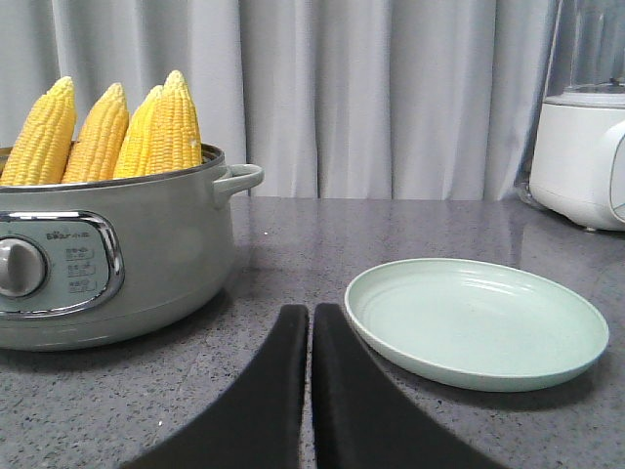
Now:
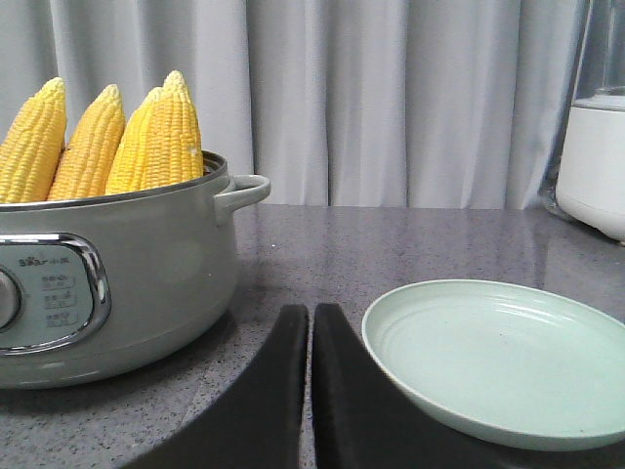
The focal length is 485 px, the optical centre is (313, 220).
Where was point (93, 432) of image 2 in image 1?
[109, 385]
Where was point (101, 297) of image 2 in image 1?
[116, 268]
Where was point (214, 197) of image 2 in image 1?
[213, 183]
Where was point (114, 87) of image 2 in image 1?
[118, 85]
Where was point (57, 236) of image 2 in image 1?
[77, 214]
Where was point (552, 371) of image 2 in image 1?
[510, 333]
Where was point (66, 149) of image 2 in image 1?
[76, 141]
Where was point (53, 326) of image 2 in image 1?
[74, 292]
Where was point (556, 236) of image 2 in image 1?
[528, 224]
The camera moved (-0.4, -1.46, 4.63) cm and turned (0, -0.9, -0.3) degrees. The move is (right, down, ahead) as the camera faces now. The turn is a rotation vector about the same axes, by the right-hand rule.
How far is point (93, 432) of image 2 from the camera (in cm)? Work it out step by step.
In image 1: (109, 385)
Lens distortion: small
Corrected for the turn = (109, 385) rotated by (0, 0.9, 0.3) degrees = (117, 383)
Shift in y = 383 - 432 = -49 px
Pixels from centre = 383 - 220 = 163 px
Depth = (focal length * move down - pixels from centre * move ahead) / shift = (485 * (-1.46) - 163 * 4.63) / (-49) = (-708.1 - 754.69) / (-49) = -1462.79 / (-49) = 29.9 cm
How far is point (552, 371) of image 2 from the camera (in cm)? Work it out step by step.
In image 1: (510, 333)
Lens distortion: small
Corrected for the turn = (510, 333) rotated by (0, 0.9, 0.3) degrees = (518, 335)
Shift in y = 335 - 371 = -36 px
Pixels from centre = 335 - 220 = 115 px
Depth = (focal length * move down - pixels from centre * move ahead) / shift = (485 * (-1.46) - 115 * 4.63) / (-36) = (-708.1 - 532.45) / (-36) = -1240.55 / (-36) = 34.5 cm
